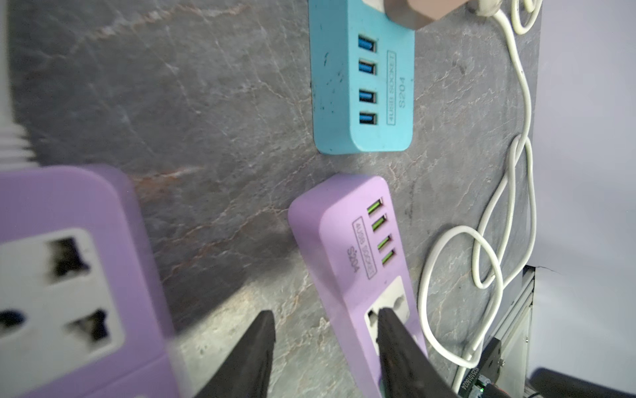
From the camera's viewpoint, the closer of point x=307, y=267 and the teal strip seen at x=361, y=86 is the teal strip seen at x=361, y=86.
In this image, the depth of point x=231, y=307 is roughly 0.110 metres.
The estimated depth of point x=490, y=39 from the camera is 0.246 metres.
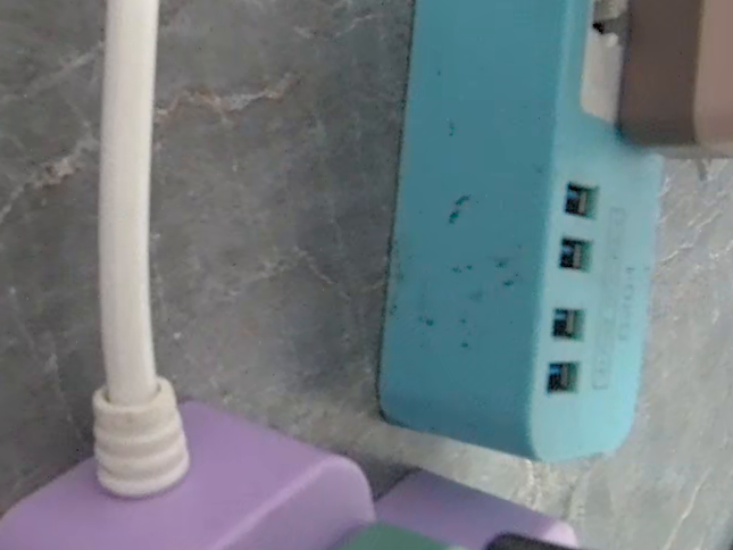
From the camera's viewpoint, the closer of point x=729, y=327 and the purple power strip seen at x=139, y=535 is the purple power strip seen at x=139, y=535.
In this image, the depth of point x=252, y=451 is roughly 0.112 metres.
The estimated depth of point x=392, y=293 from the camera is 0.170 metres.
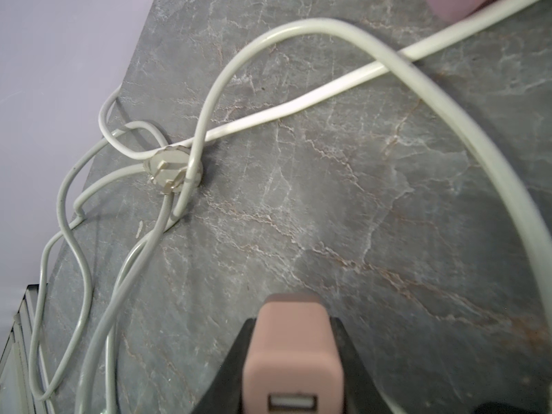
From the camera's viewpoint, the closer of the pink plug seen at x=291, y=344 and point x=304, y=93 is the pink plug seen at x=291, y=344.
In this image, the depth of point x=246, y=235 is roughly 0.157 metres.
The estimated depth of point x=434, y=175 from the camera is 0.099 metres.
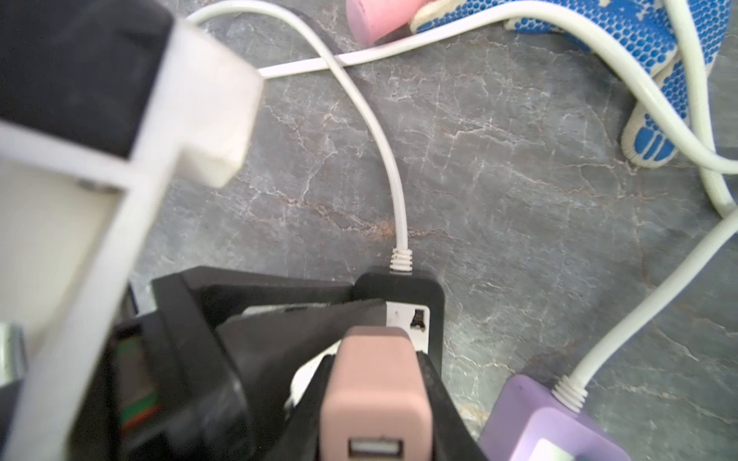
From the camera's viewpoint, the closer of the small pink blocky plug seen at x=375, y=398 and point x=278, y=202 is the small pink blocky plug seen at x=375, y=398.
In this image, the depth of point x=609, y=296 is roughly 0.153 metres.
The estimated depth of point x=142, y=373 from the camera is 0.063 metres.
